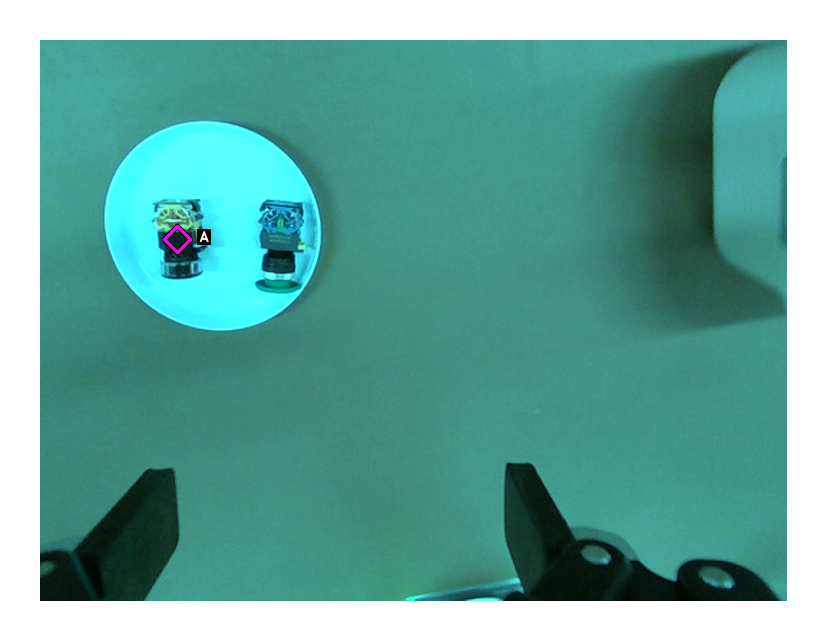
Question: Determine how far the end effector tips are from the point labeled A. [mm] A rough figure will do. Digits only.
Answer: 358

